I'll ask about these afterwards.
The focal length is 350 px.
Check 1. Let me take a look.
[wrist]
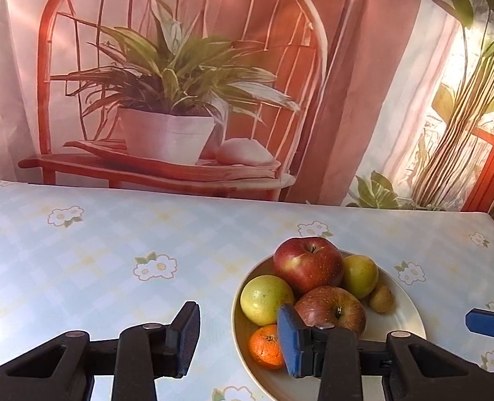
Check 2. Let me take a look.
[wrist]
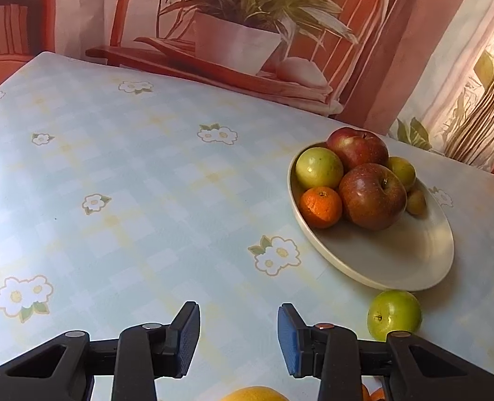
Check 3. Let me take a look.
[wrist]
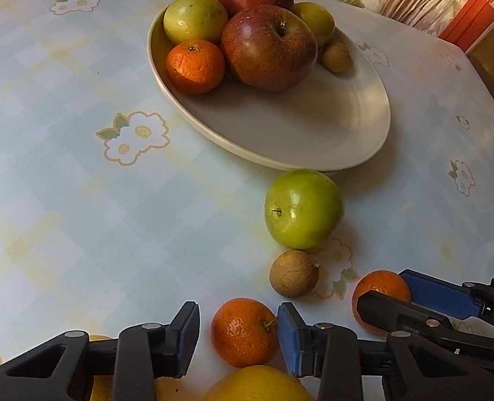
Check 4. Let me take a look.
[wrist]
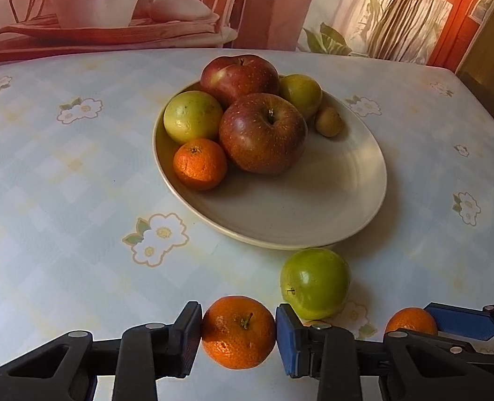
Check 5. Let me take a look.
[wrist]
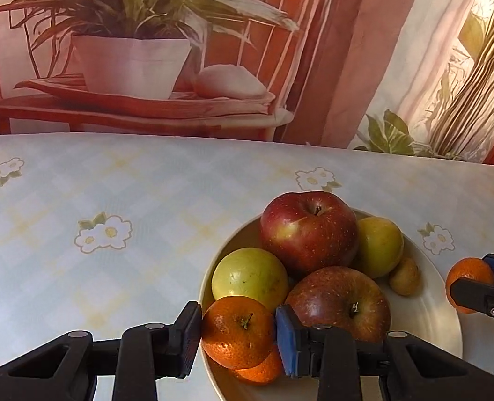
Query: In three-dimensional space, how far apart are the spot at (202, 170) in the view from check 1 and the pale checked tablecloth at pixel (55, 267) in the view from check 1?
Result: 282 mm
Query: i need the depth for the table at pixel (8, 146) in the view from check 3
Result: 182 mm
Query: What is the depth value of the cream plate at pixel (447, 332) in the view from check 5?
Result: 224 mm
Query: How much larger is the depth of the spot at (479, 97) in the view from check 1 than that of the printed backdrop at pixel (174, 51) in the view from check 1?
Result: 76 mm
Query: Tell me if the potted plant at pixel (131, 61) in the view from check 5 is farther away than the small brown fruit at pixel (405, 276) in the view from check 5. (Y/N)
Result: Y
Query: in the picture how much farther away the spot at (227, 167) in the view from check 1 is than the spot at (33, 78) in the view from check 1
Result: 130 mm
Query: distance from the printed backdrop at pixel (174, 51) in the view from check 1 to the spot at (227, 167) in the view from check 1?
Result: 201 mm
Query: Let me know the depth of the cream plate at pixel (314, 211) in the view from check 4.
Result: 277 mm
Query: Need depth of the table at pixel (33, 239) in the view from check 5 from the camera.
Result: 241 mm
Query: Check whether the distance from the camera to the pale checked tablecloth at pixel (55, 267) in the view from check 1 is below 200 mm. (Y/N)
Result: N
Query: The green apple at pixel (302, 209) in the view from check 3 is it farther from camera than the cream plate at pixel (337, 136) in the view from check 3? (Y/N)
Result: N
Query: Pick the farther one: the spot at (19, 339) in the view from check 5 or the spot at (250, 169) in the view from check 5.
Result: the spot at (250, 169) in the view from check 5
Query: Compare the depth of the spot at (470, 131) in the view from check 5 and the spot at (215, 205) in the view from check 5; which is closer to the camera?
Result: the spot at (215, 205) in the view from check 5
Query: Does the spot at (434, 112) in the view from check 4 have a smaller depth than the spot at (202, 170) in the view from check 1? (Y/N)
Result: Y
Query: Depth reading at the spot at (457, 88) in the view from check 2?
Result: 551 mm
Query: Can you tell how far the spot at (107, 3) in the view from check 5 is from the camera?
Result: 318 mm
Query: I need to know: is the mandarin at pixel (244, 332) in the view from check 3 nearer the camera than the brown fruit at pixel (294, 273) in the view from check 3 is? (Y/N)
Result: Y
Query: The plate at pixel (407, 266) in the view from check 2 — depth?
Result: 321 mm
